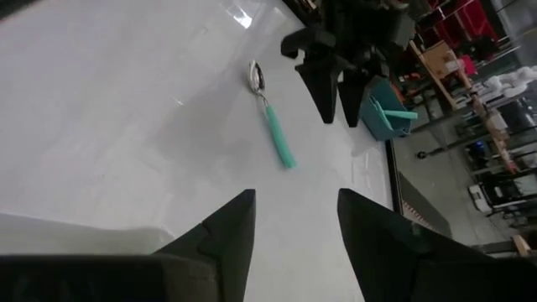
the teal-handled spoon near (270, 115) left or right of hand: Left.
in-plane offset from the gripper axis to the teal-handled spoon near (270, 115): Left by 0.4 inches; down by 1.7 inches.
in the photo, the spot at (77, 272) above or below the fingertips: Below.
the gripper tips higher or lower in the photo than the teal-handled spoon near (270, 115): Lower.
